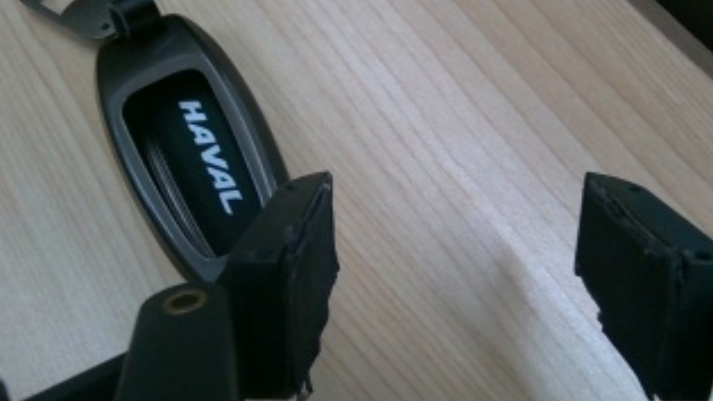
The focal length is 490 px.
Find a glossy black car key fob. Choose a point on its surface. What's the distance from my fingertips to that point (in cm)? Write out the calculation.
Where the fingertips would meet: pixel (454, 209), depth ≈ 11.2 cm
Glossy black car key fob: pixel (195, 146), depth ≈ 13.8 cm
Forward = object depth - fingertip depth = 13.8 - 11.2 = 2.6 cm
Right of the fingertips ≈ -7.1 cm
Down from the fingertips ≈ -1.6 cm
Total distance = sqrt(forward^2 + right^2 + down^2) = sqrt(2.6^2 + (-7.1)^2 + (-1.6)^2) = 7.7 cm
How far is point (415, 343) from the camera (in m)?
0.137
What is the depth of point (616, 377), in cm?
13.4
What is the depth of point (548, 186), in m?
0.150
